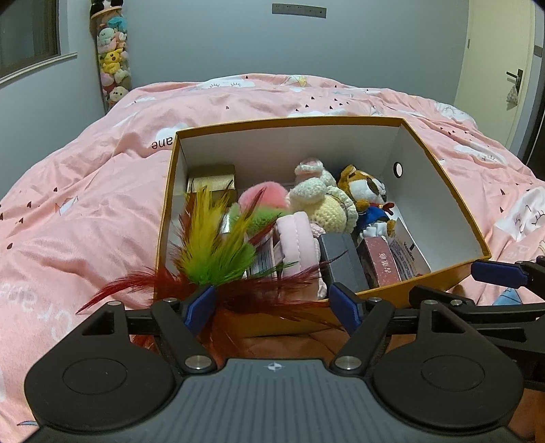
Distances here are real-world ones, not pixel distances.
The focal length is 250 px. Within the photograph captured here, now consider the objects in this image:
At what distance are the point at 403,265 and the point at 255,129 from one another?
8.58 inches

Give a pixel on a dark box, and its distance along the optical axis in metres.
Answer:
[340, 259], 0.220 metres

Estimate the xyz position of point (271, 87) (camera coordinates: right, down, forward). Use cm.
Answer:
(-0.3, -53.2, 91.5)

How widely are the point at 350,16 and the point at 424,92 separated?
3.347 ft

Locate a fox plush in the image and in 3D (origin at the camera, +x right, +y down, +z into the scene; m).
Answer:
(368, 190), at (0.115, -0.037, 0.289)

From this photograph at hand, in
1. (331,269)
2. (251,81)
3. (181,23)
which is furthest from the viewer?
(181,23)

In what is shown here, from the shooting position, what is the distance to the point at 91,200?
27.8cm

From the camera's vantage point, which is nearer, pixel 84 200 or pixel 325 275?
pixel 325 275

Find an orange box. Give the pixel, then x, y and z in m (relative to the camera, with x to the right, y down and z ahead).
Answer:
[453,273], at (0.161, 0.045, 0.181)

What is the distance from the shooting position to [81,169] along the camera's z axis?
414 millimetres

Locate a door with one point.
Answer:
[505, 78]

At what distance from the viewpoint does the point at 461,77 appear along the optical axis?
5.668ft

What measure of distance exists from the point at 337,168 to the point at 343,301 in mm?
279

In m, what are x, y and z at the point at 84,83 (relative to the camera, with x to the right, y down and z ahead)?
(-1.426, -1.065, 1.326)

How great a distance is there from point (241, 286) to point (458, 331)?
0.132 meters

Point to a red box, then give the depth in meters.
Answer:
[381,262], 0.204 meters

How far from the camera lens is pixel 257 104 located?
577 mm

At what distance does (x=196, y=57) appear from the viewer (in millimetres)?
1655

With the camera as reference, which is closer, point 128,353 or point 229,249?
point 128,353

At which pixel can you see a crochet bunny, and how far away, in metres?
[324, 200], 0.267 metres

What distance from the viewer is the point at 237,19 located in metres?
1.496

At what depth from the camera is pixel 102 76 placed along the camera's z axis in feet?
4.776

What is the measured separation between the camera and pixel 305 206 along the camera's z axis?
0.271m
